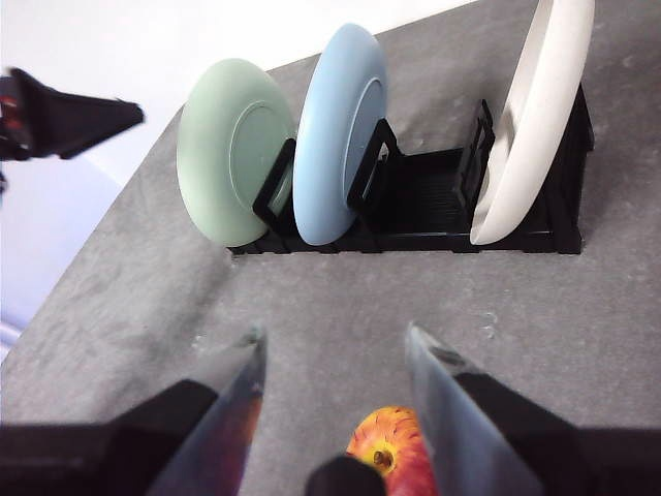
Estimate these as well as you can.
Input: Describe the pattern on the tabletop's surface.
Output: The tabletop has a mottled grey pattern, like stone or concrete.
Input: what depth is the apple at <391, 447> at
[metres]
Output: 0.283
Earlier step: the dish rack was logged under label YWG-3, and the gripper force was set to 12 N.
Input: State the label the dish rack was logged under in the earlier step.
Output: The dish rack was logged under label YWG-3.
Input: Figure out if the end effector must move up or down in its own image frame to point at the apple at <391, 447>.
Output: down
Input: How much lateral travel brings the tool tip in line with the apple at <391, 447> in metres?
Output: 0.033 right
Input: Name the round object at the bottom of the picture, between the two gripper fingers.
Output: A red and yellow apple
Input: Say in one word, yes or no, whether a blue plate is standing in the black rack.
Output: Yes
